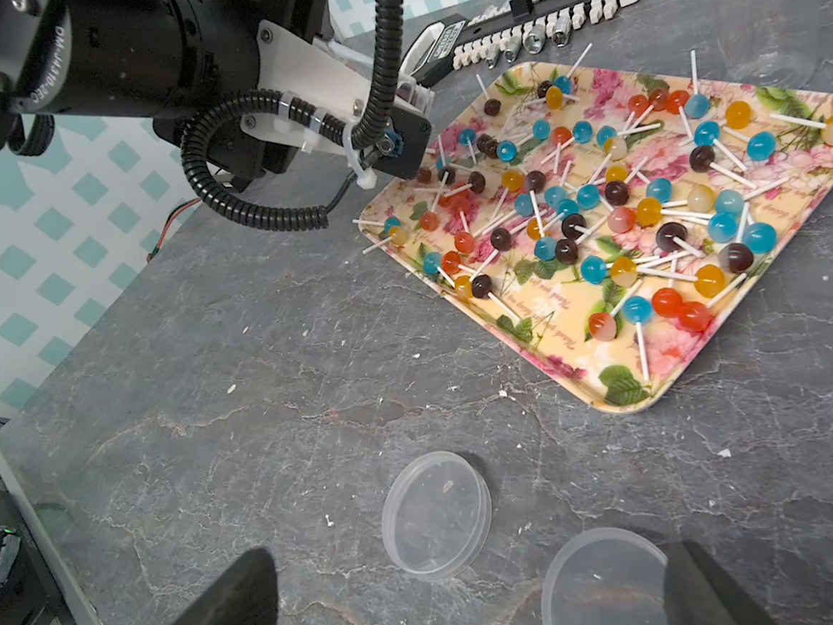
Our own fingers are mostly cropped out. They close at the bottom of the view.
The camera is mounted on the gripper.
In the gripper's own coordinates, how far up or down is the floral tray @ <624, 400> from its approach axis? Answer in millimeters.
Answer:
52 down
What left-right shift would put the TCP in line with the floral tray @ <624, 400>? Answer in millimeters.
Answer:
75 to the right
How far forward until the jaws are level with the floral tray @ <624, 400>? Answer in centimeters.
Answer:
12.9
